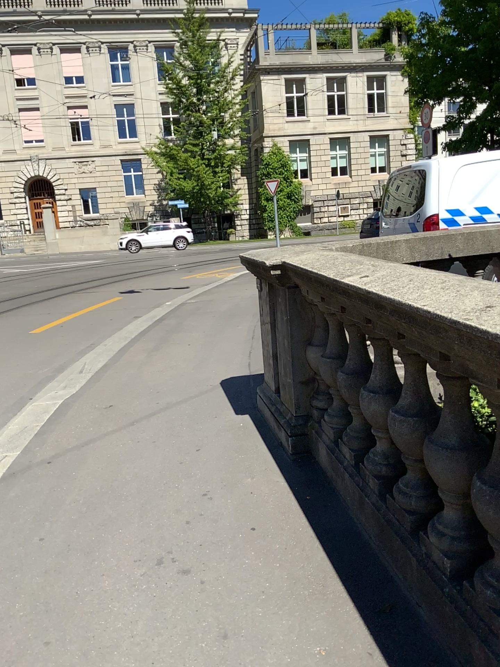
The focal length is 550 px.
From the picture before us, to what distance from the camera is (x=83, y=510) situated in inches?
104

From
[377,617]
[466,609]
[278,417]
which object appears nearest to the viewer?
[466,609]

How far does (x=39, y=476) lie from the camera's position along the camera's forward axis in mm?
3023

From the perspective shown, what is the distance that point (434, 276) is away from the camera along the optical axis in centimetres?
170

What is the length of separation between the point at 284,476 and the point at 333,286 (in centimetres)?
110

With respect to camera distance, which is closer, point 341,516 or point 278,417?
point 341,516

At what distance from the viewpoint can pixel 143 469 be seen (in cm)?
299

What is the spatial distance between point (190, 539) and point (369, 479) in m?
0.79

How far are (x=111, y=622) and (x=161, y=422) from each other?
5.81ft

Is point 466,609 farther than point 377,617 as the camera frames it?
No

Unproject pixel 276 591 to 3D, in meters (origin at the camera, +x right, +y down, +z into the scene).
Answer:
(0.09, 0.93, 1.98)

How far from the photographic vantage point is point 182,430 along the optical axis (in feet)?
11.4

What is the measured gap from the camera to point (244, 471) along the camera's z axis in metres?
2.88

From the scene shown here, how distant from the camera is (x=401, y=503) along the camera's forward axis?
2.00m

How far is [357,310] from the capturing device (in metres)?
2.10

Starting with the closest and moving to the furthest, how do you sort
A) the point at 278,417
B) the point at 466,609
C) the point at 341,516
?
the point at 466,609
the point at 341,516
the point at 278,417

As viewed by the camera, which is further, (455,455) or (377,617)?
(377,617)

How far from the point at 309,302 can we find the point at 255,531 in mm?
1030

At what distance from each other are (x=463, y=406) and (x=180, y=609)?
1185 mm

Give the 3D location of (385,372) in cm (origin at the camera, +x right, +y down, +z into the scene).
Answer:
(51, 16, 211)

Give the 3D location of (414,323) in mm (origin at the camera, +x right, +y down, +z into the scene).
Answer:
(458, -24, 1559)

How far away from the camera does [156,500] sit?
2.66 meters

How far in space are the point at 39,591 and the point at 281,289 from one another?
1.73 metres
